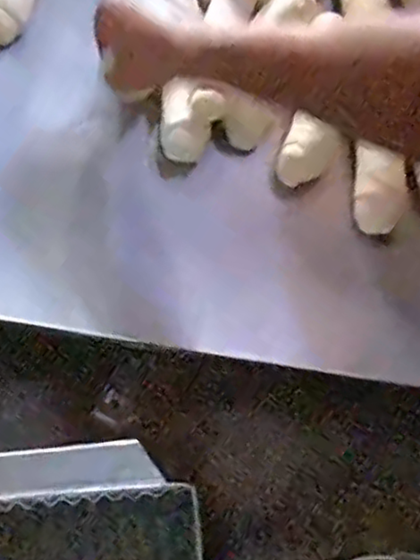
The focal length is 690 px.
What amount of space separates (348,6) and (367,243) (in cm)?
25.7

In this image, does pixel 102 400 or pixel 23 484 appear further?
pixel 102 400

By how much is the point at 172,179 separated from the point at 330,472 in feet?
0.967

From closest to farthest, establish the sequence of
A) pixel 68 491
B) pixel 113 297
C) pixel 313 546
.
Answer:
pixel 68 491, pixel 313 546, pixel 113 297

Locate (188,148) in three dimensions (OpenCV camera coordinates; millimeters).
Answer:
(-21, -124, 646)

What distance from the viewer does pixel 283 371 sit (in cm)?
55.7

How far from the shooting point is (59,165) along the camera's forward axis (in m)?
0.606

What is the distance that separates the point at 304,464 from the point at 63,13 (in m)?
0.517

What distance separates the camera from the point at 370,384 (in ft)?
1.837

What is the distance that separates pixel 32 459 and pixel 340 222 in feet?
1.193

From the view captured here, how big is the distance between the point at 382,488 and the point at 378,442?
35mm

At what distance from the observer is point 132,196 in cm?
63.1

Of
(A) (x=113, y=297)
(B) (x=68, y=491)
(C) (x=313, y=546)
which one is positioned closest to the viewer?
(B) (x=68, y=491)

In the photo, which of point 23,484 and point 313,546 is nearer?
point 23,484

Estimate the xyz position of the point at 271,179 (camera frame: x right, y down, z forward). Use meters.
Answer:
(0.058, -0.096, 0.657)

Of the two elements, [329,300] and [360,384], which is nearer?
[360,384]

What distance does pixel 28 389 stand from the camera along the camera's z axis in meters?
0.537

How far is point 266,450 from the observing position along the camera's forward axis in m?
0.541

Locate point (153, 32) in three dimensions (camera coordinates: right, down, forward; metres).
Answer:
(-0.044, -0.192, 0.531)

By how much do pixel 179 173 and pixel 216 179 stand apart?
3.7cm

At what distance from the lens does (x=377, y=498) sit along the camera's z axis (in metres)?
0.532

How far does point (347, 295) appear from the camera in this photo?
2.150ft

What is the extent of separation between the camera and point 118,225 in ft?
2.045
